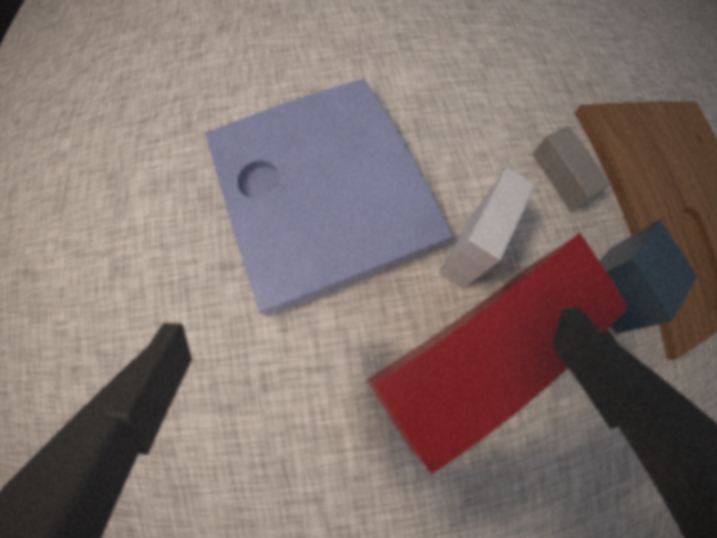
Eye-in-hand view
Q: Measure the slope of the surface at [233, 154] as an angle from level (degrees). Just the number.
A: 0
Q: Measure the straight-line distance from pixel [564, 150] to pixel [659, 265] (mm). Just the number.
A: 102
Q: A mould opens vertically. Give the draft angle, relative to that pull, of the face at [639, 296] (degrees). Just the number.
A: 0
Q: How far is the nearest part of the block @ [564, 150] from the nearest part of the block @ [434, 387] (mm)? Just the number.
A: 59
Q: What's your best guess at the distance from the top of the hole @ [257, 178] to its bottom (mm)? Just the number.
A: 10
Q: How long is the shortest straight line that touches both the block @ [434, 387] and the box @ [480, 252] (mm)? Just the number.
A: 14
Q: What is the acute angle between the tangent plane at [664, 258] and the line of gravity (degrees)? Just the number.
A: 90
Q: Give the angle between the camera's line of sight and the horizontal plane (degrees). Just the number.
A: 75
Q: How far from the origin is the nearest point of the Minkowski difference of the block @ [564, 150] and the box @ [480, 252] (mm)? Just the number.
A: 64
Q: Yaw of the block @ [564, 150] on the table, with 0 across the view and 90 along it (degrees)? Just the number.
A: 63
